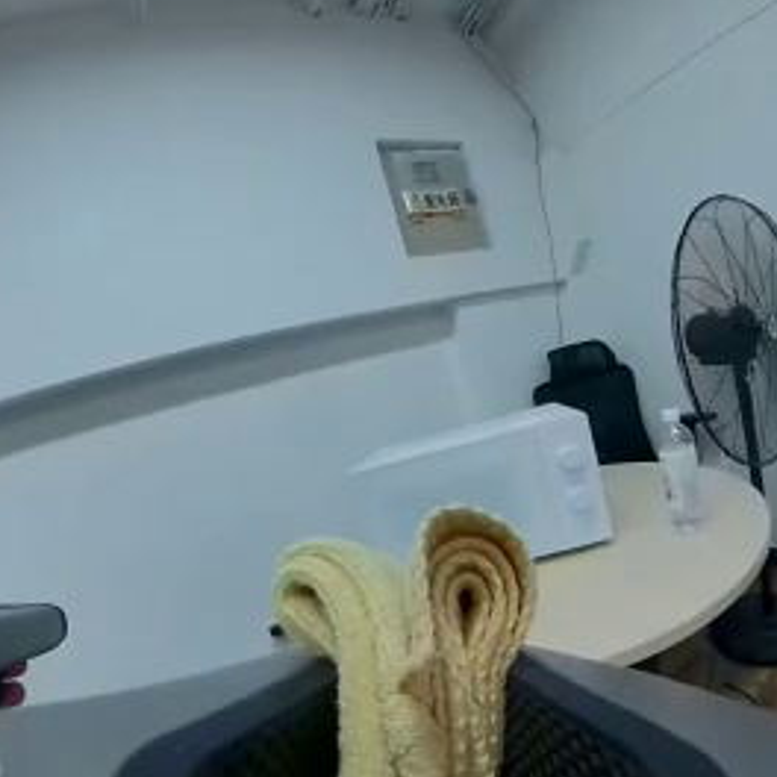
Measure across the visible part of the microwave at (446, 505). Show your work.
Real size ≈ 44.0 cm
Edge pixels: (366, 526), (597, 468)
Apparent size = √((597 - 366)² + (526 - 468)²) = 238 px
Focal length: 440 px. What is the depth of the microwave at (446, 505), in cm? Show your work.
Distance from the camera = focal length · real size / apparent size = 440 · 44.0 / 238 = 81.3 cm
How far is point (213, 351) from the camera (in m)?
1.537
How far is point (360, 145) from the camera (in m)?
1.662
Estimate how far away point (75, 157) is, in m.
1.166
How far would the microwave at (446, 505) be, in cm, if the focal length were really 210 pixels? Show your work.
Distance from the camera = focal length · real size / apparent size = 210 · 44.0 / 238 = 38.8 cm
